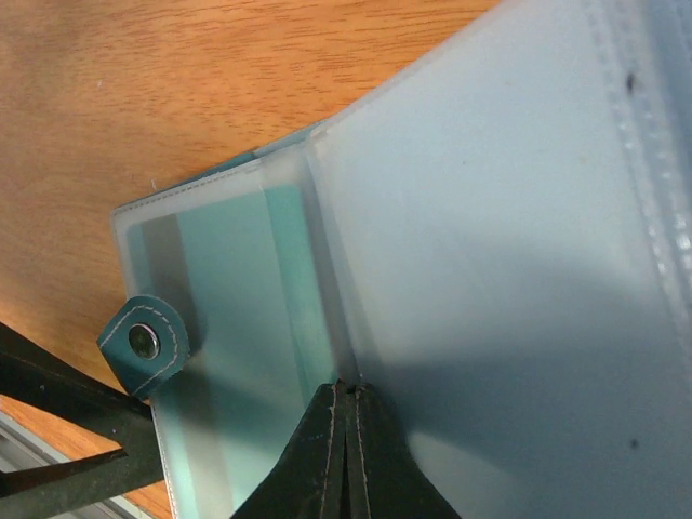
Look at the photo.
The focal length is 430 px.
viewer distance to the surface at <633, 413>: 2.6 inches
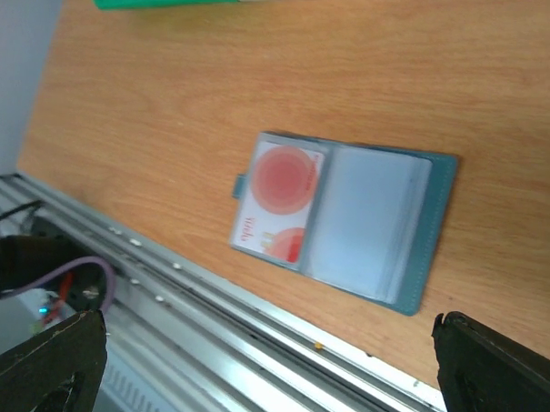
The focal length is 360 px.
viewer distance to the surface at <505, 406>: 2.7 inches
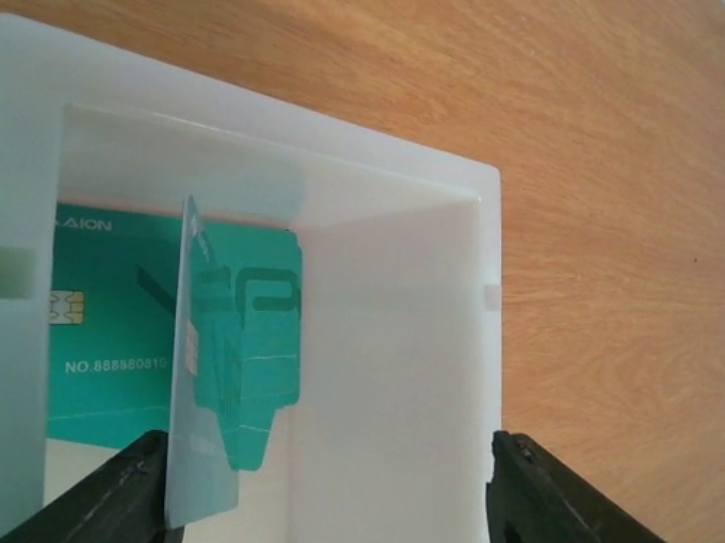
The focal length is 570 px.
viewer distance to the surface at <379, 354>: 6.5 inches
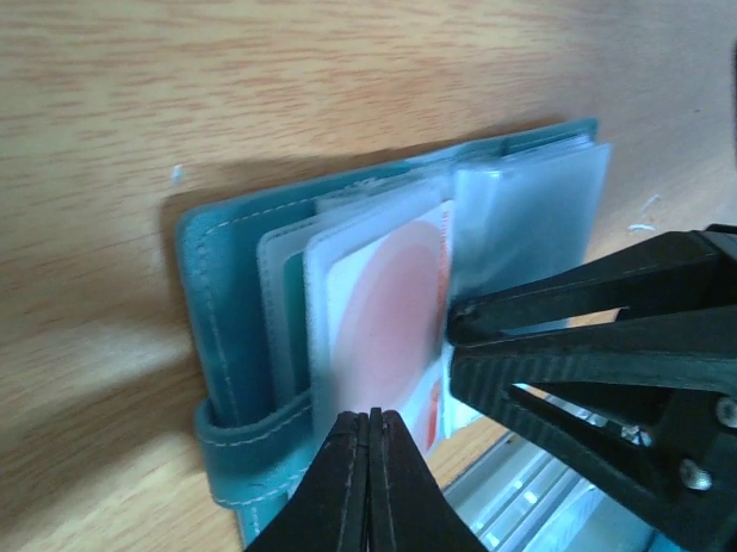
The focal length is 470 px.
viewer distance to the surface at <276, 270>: 3.5 inches
